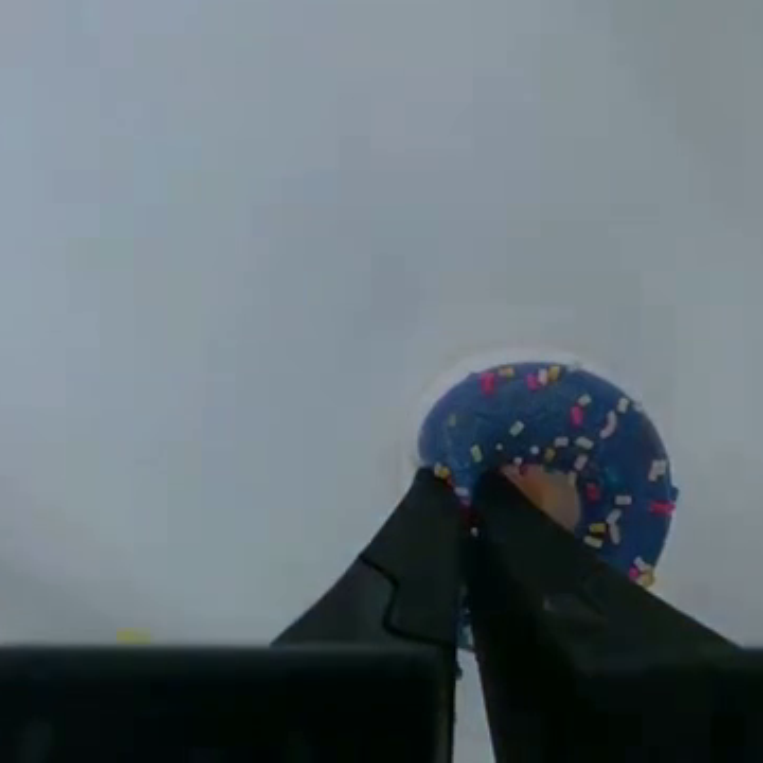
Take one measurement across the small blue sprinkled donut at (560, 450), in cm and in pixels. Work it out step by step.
True span ≈ 4.1 cm
Edge pixels: (440, 398), (675, 505)
Span in pixels = √((675 − 440)² + (505 − 398)²) = 258 px
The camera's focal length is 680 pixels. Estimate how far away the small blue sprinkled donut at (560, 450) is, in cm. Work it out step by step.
Depth = focal length × true span ÷ span in pixels = 680 × 4.1 ÷ 258 = 10.8 cm
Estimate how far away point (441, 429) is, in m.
0.101
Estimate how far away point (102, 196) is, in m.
0.108
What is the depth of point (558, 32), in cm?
10.4
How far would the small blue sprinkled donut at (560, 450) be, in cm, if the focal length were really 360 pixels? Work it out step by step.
Depth = focal length × true span ÷ span in pixels = 360 × 4.1 ÷ 258 = 5.7 cm
